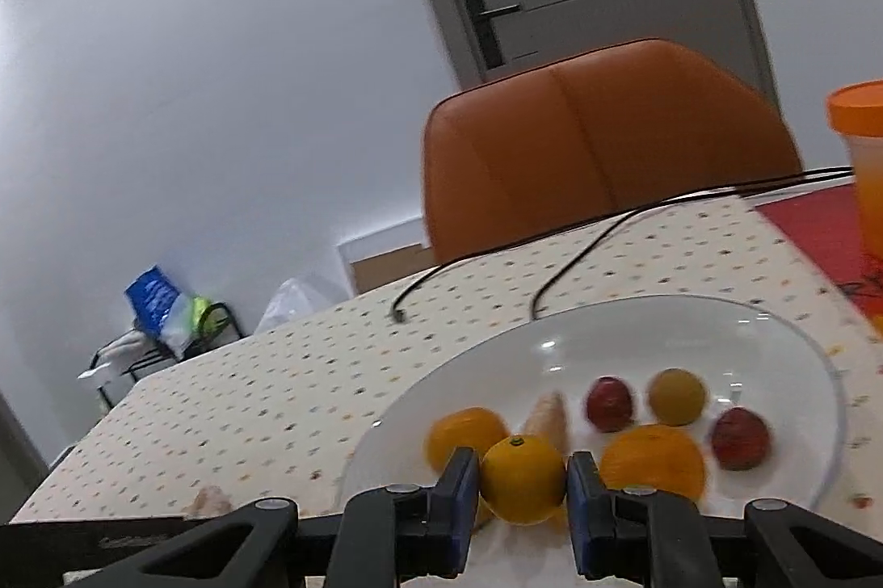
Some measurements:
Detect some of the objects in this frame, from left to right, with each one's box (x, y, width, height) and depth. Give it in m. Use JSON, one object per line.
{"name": "blue plastic bag", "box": [126, 267, 78, 91], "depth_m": 1.734}
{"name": "white plastic bag", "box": [255, 274, 92, 59], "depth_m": 1.693}
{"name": "brown leather chair", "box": [424, 40, 377, 223], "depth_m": 0.697}
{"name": "red grape", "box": [585, 376, 49, 57], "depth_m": 0.267}
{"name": "green-brown round fruit", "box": [647, 368, 61, 58], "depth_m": 0.256}

